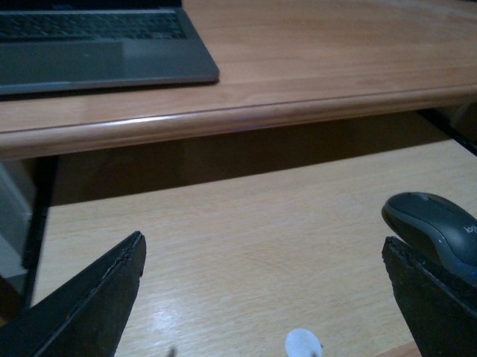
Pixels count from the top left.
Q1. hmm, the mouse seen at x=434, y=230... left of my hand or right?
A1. right

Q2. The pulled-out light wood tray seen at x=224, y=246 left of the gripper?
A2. yes

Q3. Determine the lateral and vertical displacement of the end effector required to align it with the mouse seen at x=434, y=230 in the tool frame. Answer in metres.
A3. 0.152 metres to the right, then 0.085 metres down

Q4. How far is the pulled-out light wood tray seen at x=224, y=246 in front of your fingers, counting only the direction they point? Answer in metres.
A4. 0.112 metres

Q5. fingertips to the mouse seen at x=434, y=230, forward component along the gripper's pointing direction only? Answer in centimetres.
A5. 11.2 centimetres

